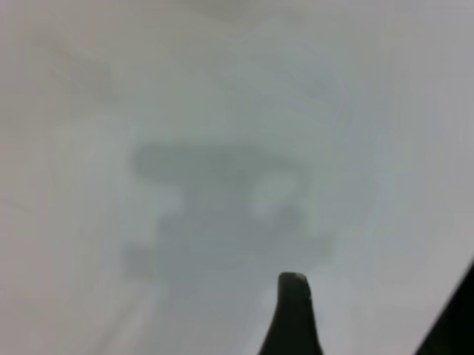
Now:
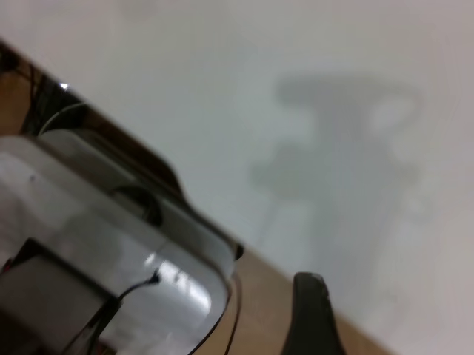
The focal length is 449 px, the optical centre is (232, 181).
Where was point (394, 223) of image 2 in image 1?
[122, 295]
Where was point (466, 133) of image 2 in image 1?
[204, 167]
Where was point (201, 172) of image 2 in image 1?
out of view
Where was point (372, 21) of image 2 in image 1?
[64, 12]
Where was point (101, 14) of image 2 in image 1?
out of view
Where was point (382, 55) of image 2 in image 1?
[83, 59]
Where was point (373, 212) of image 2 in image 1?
[91, 282]
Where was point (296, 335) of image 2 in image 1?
on the gripper
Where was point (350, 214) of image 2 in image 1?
[57, 289]
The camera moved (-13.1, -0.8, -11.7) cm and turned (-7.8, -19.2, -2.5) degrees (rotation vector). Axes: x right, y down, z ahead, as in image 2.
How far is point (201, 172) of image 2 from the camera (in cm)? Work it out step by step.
In image 1: out of view, so can't triangulate
Depth ≈ 46.5 cm
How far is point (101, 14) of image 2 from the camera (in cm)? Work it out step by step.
In image 1: out of view, so can't triangulate
Depth ≈ 44.1 cm
